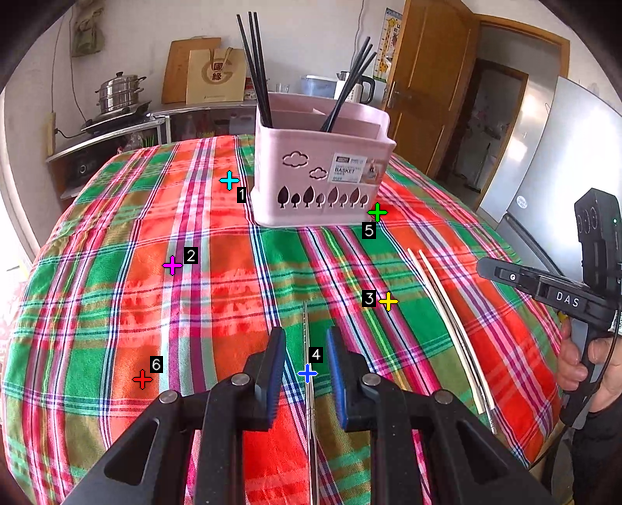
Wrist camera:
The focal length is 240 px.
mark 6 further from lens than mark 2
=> Nope.
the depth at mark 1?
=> 32.3 cm.
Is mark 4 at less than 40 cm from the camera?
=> Yep.
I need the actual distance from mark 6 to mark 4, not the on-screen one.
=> 11.8 cm.
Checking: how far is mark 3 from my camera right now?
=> 21.1 cm.
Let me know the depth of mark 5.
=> 32.1 cm.
